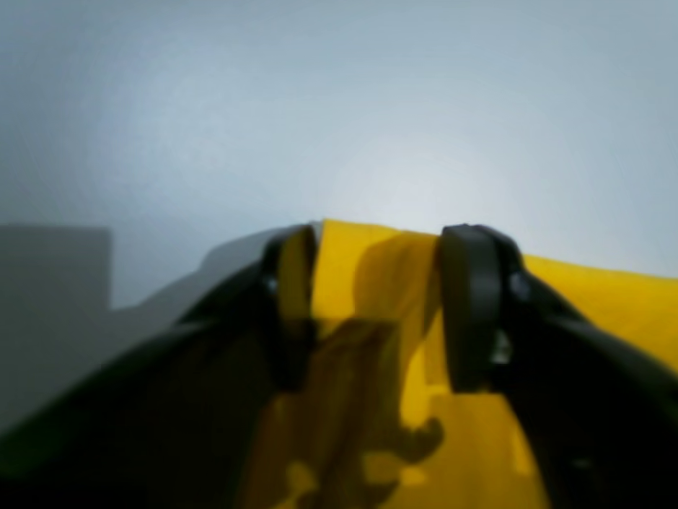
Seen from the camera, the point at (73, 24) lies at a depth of 11.6 centimeters.
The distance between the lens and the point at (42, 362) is 12.0 centimeters.
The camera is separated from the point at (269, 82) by 12.2 centimeters.
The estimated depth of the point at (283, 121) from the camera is 12.3 centimeters.
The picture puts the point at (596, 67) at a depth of 13.3 centimeters.
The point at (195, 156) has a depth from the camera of 12.1 centimeters.
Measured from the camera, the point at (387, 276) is 11.1 centimeters away.
